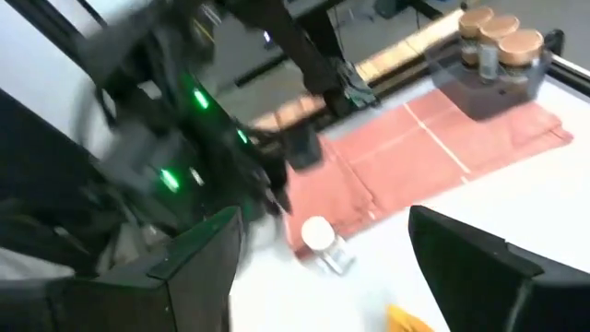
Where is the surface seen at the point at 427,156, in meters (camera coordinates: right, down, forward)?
(0.239, -0.021, 0.565)

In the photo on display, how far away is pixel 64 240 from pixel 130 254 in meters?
0.46

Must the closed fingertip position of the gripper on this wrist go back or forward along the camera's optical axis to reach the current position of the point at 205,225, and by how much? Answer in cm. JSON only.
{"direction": "back", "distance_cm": 1.9}

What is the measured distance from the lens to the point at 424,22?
237.5 cm

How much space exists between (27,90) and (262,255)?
2904 mm

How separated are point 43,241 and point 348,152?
2263 millimetres

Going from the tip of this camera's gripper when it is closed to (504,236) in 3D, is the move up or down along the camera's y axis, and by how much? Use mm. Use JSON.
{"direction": "down", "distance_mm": 82}

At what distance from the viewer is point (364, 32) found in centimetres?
266.2

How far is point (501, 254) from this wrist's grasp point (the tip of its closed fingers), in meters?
0.05

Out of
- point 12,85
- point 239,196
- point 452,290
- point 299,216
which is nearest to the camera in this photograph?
point 452,290

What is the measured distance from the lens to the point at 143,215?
0.25 metres

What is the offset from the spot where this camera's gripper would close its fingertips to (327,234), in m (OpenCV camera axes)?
(0.029, 0.079, 0.326)

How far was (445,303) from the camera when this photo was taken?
0.09m

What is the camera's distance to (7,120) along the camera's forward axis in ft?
5.96

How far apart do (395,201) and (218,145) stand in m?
0.36

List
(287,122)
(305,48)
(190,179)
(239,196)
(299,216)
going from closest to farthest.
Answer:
(190,179) < (239,196) < (305,48) < (299,216) < (287,122)

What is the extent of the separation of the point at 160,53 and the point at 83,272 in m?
2.53

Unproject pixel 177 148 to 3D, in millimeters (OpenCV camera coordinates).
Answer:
(-100, -15, 242)

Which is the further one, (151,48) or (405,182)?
(405,182)

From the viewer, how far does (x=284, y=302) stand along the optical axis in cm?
51.7

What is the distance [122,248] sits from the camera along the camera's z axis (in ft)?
7.26

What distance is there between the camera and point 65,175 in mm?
2060

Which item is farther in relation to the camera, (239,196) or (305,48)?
(305,48)

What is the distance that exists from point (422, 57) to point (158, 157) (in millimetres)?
696

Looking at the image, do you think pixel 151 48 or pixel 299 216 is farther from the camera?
pixel 299 216

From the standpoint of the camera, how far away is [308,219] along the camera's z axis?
582mm

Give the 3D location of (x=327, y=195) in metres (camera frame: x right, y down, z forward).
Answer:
(0.054, 0.057, 0.605)
